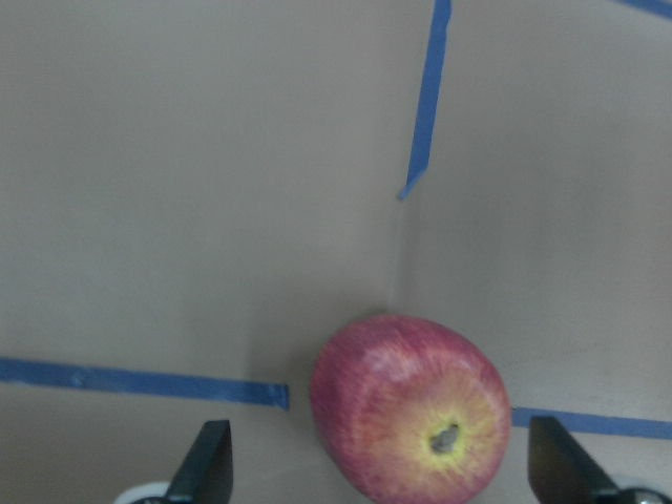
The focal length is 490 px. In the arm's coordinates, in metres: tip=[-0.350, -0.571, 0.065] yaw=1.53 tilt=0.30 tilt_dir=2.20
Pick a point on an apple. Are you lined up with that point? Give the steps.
Apple: at (410, 410)
Going straight down, the gripper lands at: (365, 418)
Error right in the picture ≈ 0.015 m
Error up in the picture ≈ 0.004 m
Picture right, in the arm's axes = (cos(yaw), sin(yaw)) = (cos(1.53), sin(1.53)) = (0.041, 0.999)
Picture up, in the arm's axes = (-sin(yaw), cos(yaw)) = (-0.999, 0.041)
Move = error right × picture right + error up × picture up = 0.015 × (0.041, 0.999) + 0.004 × (-0.999, 0.041) = (-0.003, 0.015) m
Goal = tip + move = (-0.350, -0.571) + (-0.003, 0.015) = (-0.353, -0.556) m
Length of the move = √((-0.003)² + 0.015²) = 0.015 m
Lined up (within 0.02 m)? 0.015 < 0.02, so yes
